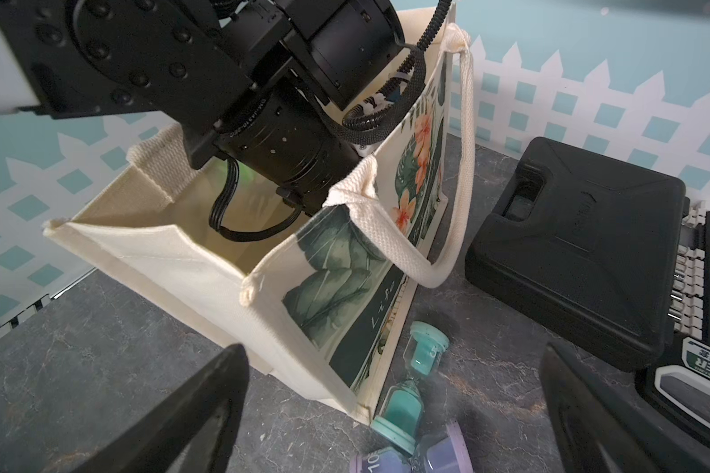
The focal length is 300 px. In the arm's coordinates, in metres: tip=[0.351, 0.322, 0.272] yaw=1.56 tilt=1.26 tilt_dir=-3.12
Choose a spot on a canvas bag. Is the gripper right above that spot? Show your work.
Canvas bag: pixel (305, 295)
Where the gripper would land: (425, 468)
Gap right in the picture: about -0.055 m
Gap up in the picture: about 0.048 m
Picture right, in the arm's axes = (cos(yaw), sin(yaw)) = (cos(1.56), sin(1.56)) = (0.011, 1.000)
Picture up, in the arm's axes = (-sin(yaw), cos(yaw)) = (-1.000, 0.011)
Move = gap right * picture right + gap up * picture up = -0.055 * (0.011, 1.000) + 0.048 * (-1.000, 0.011) = (-0.049, -0.054) m
New position = tip + move = (0.351, 0.322) + (-0.049, -0.054) = (0.302, 0.268) m
Distance to move = sqrt((-0.049)^2 + (-0.054)^2) = 0.073 m
Lined up (within 0.02 m)? 0.073 >= 0.02, so no
